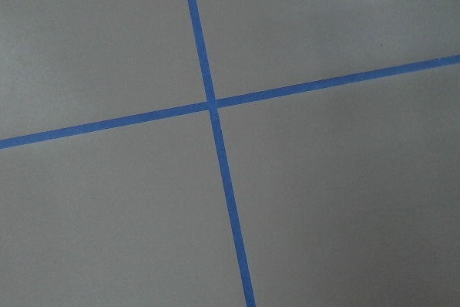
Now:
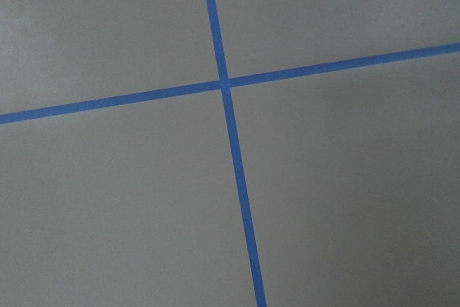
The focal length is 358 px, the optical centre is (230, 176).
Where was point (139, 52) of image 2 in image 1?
[130, 77]
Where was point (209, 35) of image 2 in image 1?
[197, 59]
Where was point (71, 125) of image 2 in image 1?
[66, 148]
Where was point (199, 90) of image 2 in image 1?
[188, 111]
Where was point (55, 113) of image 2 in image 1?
[51, 137]
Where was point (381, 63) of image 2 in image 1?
[361, 81]
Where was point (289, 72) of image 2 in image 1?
[273, 92]
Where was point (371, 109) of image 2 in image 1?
[353, 124]
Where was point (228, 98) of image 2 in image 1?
[215, 117]
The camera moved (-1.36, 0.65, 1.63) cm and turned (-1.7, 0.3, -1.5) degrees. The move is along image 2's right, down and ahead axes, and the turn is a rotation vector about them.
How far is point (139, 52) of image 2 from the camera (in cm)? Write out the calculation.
In image 1: (130, 77)
Lens distortion: small
Without the rotation = (130, 77) rotated by (1.7, -0.3, 1.5) degrees = (130, 63)
Shift in y = 63 - 52 = 11 px
Pixels from centre = 63 - 176 = -113 px
Depth = (focal length · move down - pixels from centre · move ahead) / shift = (358 · 0.65 - (-113) · 1.63) / 11 = (232.7 - (-184.19)) / 11 = 416.89 / 11 = 37.9 cm
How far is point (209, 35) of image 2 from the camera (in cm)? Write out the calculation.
In image 1: (197, 59)
Lens distortion: small
Without the rotation = (197, 59) rotated by (1.7, -0.3, 1.5) degrees = (198, 46)
Shift in x = 198 - 209 = -11 px
Pixels from centre = 198 - 230 = -32 px
Depth = (focal length · move right - pixels from centre · move ahead) / shift = (358 · (-1.36) - (-32) · 1.63) / (-11) = (-486.88 - (-52.16)) / (-11) = -434.72 / (-11) = 39.5 cm
